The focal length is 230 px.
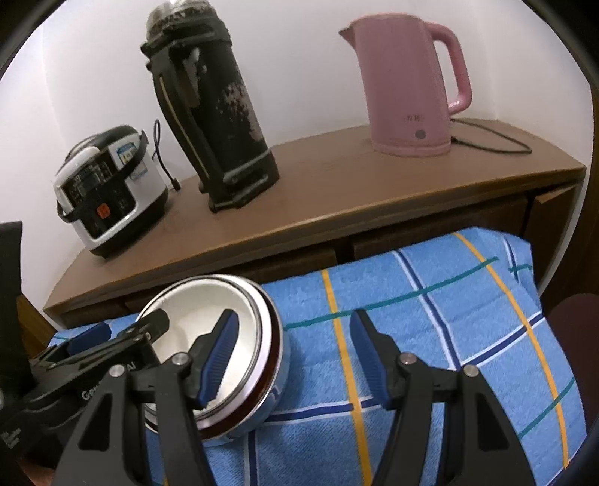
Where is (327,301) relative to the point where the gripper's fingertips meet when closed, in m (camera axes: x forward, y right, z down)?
(0.071, 0.030, 0.004)

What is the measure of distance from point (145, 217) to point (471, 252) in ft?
1.525

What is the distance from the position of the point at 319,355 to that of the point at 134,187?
1.198ft

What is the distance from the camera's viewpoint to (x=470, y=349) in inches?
4.86

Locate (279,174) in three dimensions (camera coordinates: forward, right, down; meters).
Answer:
(0.335, -0.020, -0.125)

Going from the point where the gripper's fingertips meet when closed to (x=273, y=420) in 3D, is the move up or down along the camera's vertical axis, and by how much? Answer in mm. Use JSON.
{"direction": "down", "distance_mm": 82}

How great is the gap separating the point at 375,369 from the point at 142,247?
1.179 ft

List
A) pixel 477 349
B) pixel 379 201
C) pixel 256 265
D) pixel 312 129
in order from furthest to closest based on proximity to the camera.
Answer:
pixel 312 129 > pixel 256 265 > pixel 379 201 > pixel 477 349

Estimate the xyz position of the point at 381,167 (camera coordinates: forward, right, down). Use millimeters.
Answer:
(277, 120, -119)

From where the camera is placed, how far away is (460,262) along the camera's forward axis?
18.1 centimetres

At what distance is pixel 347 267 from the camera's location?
226 mm

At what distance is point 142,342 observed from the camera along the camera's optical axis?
0.094 meters

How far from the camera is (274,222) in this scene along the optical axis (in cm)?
23.8

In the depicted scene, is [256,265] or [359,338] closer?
[359,338]

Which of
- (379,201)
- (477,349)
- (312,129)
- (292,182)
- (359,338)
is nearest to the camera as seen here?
(359,338)

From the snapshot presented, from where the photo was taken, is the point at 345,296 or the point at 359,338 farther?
the point at 345,296

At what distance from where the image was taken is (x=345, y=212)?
21.9cm

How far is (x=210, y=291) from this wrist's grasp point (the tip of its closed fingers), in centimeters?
7.1

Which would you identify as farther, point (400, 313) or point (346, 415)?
point (400, 313)

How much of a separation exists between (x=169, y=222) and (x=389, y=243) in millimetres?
330

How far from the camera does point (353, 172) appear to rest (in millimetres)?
285

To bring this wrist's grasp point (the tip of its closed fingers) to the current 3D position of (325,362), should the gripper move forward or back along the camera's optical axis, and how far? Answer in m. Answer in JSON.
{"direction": "forward", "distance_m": 0.028}

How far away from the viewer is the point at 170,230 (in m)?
0.312

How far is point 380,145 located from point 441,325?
0.936 feet

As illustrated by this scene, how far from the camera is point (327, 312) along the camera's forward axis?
19.1 centimetres

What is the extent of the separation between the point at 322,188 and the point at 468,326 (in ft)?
0.715

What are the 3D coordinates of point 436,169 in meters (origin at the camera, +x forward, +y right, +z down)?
(0.240, 0.187, -0.113)
